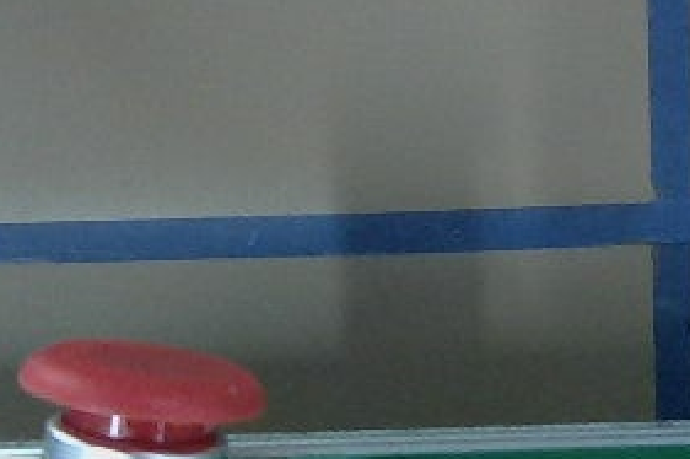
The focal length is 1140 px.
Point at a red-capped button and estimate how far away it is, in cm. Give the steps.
Pixel: (126, 391)
Endpoints: (20, 383), (264, 408)
Size in pixels = √((264 - 20)² + (408 - 383)²) = 245 px
True size ≈ 4.3 cm
Depth = focal length × true size / size in pixels = 1140 × 4.3 / 245 = 20.0 cm
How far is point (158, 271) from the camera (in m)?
0.28
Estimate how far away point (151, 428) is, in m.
0.20
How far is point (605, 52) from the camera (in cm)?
27.0
